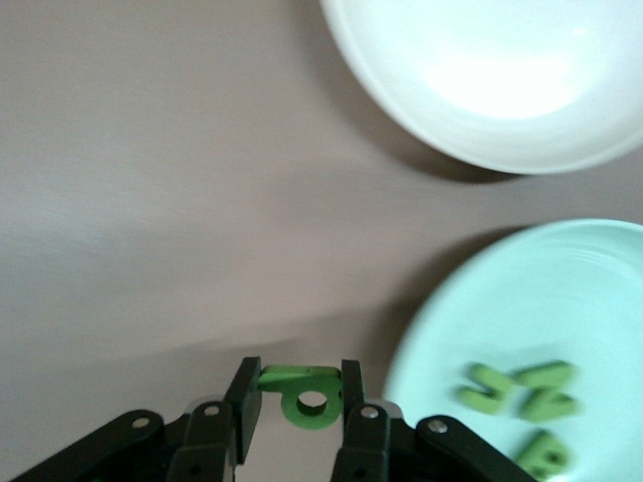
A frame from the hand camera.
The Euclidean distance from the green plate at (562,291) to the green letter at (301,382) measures 148 mm.
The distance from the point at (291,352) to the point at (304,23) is 163 mm.
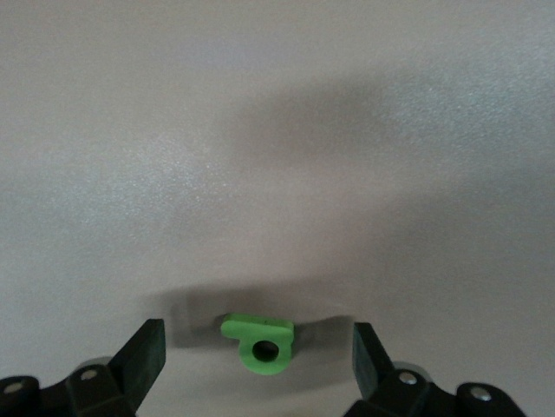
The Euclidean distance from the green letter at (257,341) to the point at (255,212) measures 61 mm.
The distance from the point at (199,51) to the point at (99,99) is 47 mm.
